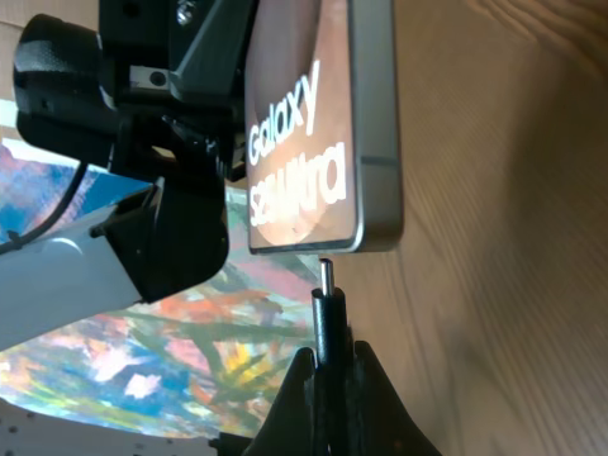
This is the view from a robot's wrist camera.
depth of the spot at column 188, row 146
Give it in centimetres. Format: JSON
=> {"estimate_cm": 22.5}
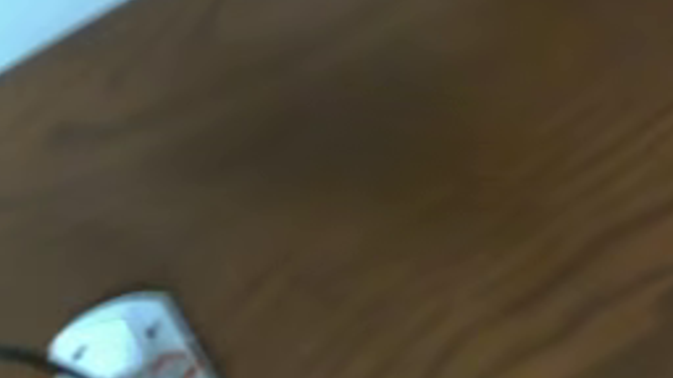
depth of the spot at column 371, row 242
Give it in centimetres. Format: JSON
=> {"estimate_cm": 46.3}
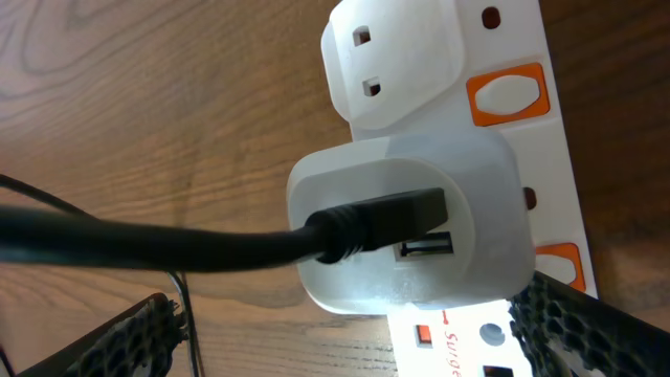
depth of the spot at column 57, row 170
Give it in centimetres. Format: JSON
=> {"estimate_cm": 30.9}
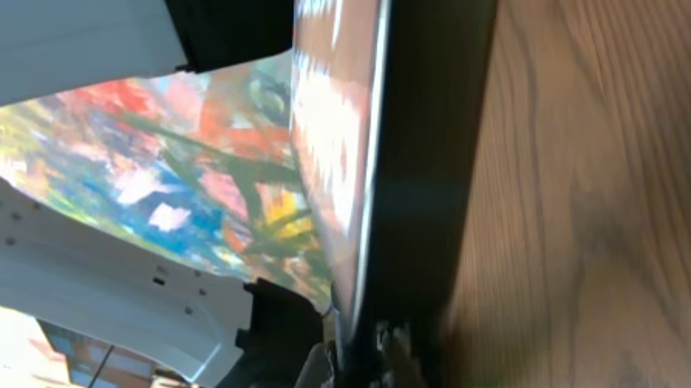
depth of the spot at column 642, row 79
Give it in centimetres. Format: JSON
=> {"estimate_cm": 29.3}
